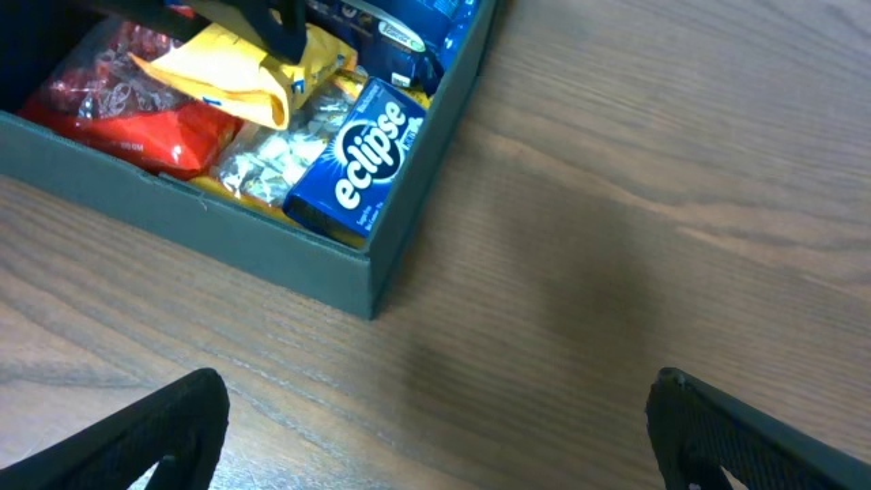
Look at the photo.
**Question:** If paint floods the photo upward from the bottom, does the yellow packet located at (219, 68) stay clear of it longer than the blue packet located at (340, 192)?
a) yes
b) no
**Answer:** a)

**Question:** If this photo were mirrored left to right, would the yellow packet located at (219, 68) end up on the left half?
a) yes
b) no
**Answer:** b)

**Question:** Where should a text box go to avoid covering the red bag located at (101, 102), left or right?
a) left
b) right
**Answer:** b)

